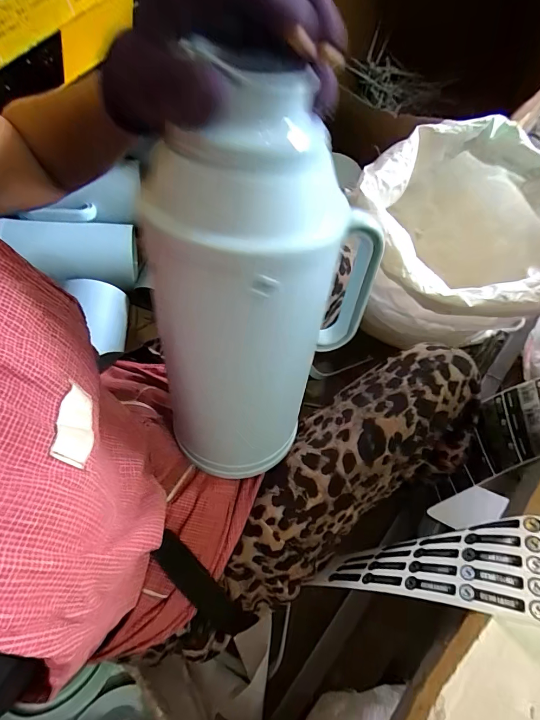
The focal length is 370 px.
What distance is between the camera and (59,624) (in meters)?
0.20

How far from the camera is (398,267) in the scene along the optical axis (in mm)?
599

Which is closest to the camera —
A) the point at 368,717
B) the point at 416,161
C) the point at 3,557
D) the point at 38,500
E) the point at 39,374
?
the point at 3,557

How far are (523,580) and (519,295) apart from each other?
1.328 feet

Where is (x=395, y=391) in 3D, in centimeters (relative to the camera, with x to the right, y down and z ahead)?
(15.7, 4.0, 46.5)

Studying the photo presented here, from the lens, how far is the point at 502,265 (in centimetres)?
72.5

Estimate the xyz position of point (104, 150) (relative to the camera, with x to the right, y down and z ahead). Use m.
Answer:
(-0.137, -0.173, 0.308)

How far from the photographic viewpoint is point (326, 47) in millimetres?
196

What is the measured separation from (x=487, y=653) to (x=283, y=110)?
18.48 inches

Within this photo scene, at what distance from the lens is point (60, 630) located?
0.670 ft

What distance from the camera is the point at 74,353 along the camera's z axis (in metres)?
0.27

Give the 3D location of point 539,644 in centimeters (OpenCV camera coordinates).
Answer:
(24.4, 25.8, 33.7)

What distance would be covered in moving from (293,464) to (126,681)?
43.0 centimetres

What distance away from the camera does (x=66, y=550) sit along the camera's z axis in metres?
0.20

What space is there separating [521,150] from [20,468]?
832 mm

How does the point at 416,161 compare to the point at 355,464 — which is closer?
the point at 355,464

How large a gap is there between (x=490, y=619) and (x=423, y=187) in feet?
2.19

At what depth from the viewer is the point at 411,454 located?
17.75 inches

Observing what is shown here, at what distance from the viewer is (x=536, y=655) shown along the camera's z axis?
336mm

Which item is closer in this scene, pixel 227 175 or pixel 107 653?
pixel 227 175

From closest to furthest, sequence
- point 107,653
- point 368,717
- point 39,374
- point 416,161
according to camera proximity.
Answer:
point 39,374 < point 107,653 < point 368,717 < point 416,161

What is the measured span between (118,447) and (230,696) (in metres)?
0.64

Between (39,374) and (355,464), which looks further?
(355,464)
